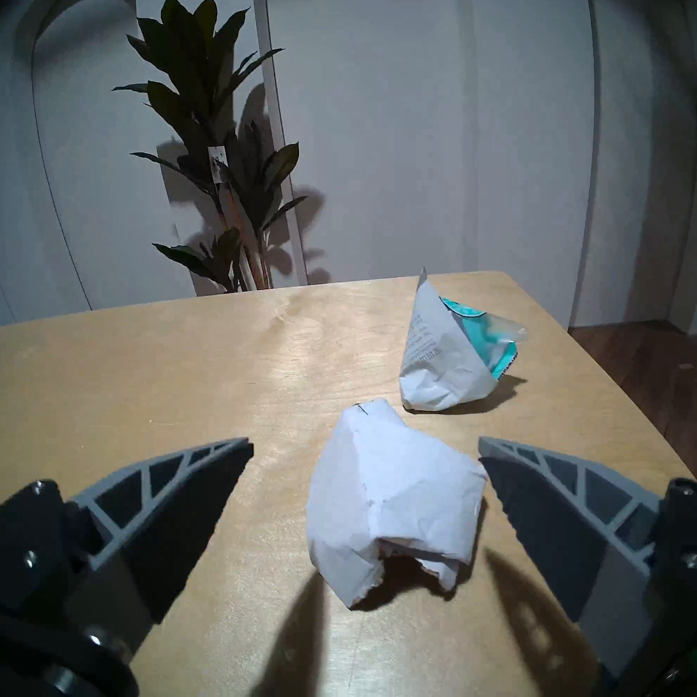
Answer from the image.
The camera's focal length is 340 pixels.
gripper opening for the white paper wad at (444, 373) = 74 mm
